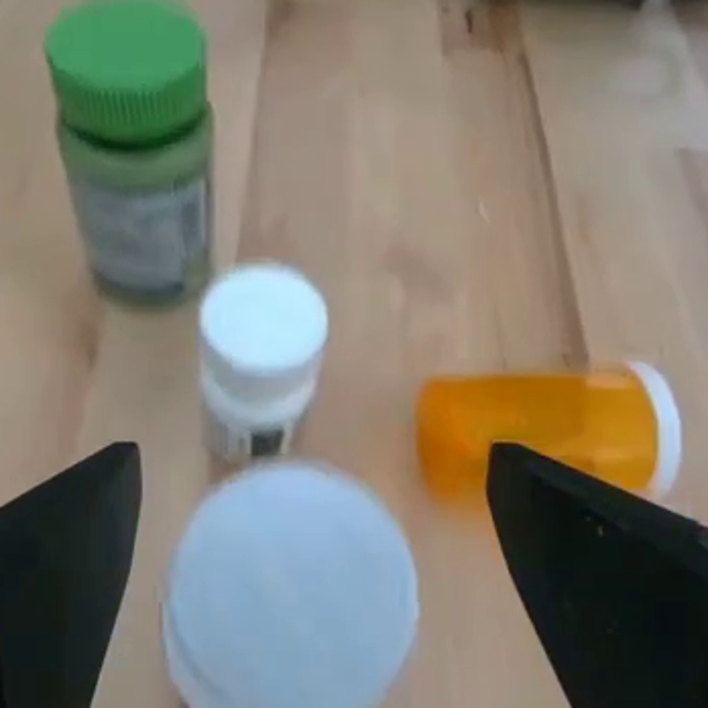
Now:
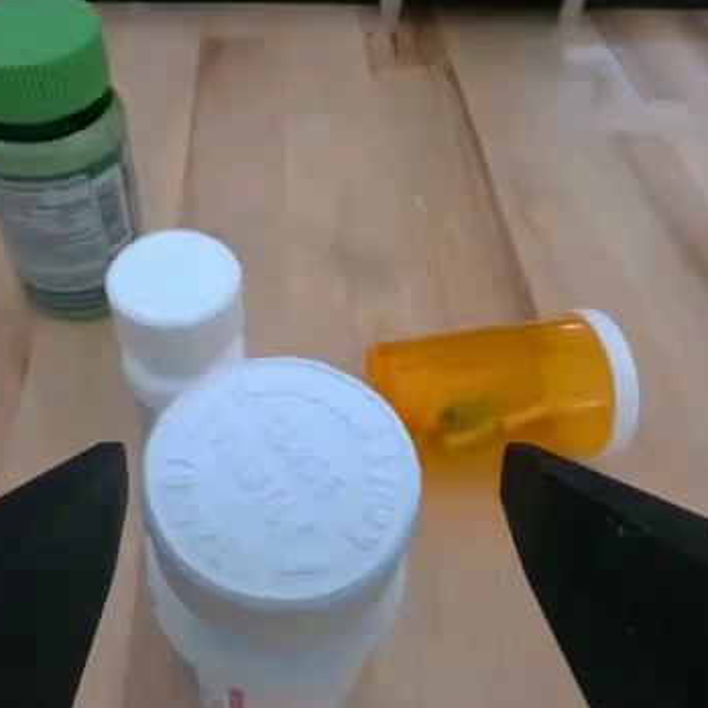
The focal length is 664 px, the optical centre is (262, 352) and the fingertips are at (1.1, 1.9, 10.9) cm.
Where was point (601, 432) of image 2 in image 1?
[638, 479]
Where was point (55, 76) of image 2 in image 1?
[157, 97]
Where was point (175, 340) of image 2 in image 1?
[261, 381]
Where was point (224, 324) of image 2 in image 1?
[307, 367]
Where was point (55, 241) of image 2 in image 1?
[135, 242]
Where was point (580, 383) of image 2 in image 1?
[626, 434]
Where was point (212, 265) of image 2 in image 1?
[300, 311]
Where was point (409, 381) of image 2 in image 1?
[461, 415]
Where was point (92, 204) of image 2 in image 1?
[176, 213]
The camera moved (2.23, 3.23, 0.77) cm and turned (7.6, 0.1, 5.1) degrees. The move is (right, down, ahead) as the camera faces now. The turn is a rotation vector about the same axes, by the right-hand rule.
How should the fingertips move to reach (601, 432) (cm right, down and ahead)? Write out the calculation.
Same point in image 1: (638, 479)
Lens distortion: small
Corrected for the turn = (638, 479) rotated by (-7.6, -0.1, -5.1) degrees = (662, 537)
Shift in y = 537 - 432 = 105 px
Pixels from centre = 537 - 352 = 185 px
Depth = (focal length * move down - pixels from centre * move ahead) / shift = (664 * 3.23 - 185 * 0.77) / 105 = (2144.72 - 142.45) / 105 = 2002.27 / 105 = 19.1 cm
Right of the camera = (x - centre x) * depth / focal length = (601 - 262) * 19.1 / 664 = 9.8 cm
Down from the camera = (y - centre y) * depth / focal length = (432 - 352) * 19.1 / 664 = 2.3 cm
Offset = (right, down, depth) - fingertips = (9.8, 2.3, 19.1) - (1.1, 1.9, 10.9) = (8.7, 0.4, 8.2) cm
Would the fingertips close on that exact spot? no
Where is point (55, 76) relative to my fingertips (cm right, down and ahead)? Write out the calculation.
Same point in image 1: (157, 97)
Lens distortion: small
Corrected for the turn = (157, 97) rotated by (-7.6, -0.1, -5.1) degrees = (142, 203)
Shift in y = 203 - 76 = 127 px
Pixels from centre = 203 - 352 = -149 px
Depth = (focal length * move down - pixels from centre * move ahead) / shift = (664 * 3.23 - (-149) * 0.77) / 127 = (2144.72 - (-114.73)) / 127 = 2259.45 / 127 = 17.8 cm
Right of the camera = (x - centre x) * depth / focal length = (55 - 262) * 17.8 / 664 = -5.5 cm
Down from the camera = (y - centre y) * depth / focal length = (76 - 352) * 17.8 / 664 = -7.4 cm
Offset = (right, down, depth) - fingertips = (-5.5, -7.4, 17.8) - (1.1, 1.9, 10.9) = (-6.6, -9.3, 6.9) cm
Would the fingertips close on that exact spot? no
